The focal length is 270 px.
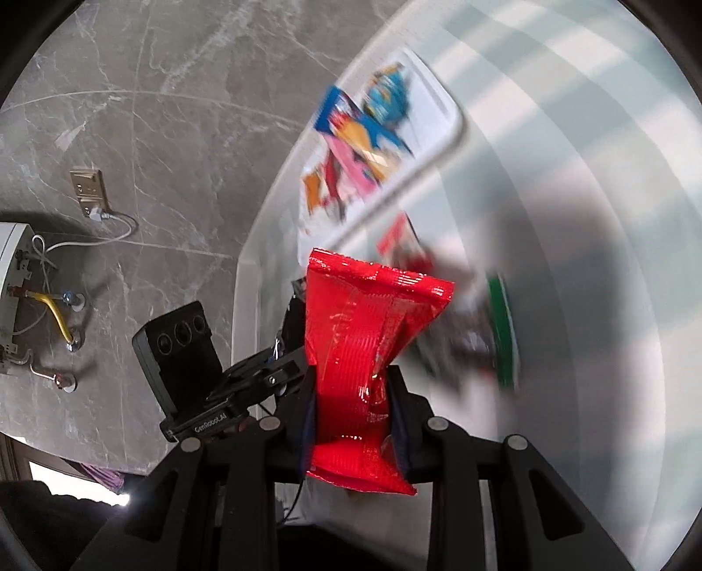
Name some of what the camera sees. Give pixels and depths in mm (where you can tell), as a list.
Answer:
- grey marble floor (176, 132): 298 mm
- white tray (443, 119)
- wall socket (90, 189)
- green-edged packet (503, 330): 142 mm
- shiny red snack bag (364, 334): 104 mm

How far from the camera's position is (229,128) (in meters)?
0.326

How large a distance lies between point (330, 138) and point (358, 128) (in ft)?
0.205

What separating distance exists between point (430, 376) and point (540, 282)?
103 mm

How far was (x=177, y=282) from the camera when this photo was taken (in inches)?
23.52

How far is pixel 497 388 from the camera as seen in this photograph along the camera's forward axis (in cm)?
13.8

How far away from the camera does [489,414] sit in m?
0.139

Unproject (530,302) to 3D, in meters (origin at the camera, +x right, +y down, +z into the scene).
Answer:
(0.103, 0.001, 0.128)

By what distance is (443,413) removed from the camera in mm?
168

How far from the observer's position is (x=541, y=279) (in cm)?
12.4

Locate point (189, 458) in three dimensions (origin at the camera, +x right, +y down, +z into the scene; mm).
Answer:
(-45, 44, 54)

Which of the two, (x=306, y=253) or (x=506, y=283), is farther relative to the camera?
(x=306, y=253)

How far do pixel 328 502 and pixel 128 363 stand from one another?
55.0cm

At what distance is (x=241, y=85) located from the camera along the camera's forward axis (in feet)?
0.845

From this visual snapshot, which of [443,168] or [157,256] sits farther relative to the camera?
[157,256]

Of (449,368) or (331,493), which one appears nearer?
(449,368)

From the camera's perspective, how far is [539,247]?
126 millimetres
